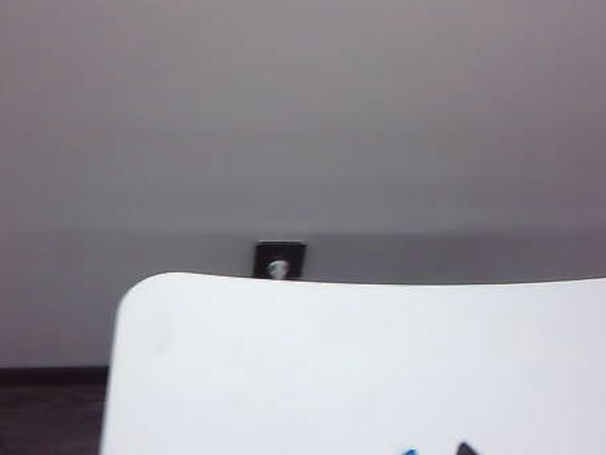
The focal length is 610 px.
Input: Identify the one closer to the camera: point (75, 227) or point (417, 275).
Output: point (75, 227)
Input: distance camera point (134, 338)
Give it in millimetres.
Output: It's roughly 517 mm from the lens.
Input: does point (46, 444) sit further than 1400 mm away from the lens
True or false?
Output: False.
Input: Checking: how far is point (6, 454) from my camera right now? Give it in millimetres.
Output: Depth: 1095 mm.
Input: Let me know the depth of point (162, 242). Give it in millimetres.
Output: Maybe 993 mm.
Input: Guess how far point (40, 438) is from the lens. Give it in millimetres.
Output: Roughly 1124 mm from the viewpoint.
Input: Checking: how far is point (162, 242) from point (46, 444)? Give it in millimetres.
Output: Estimated: 462 mm.
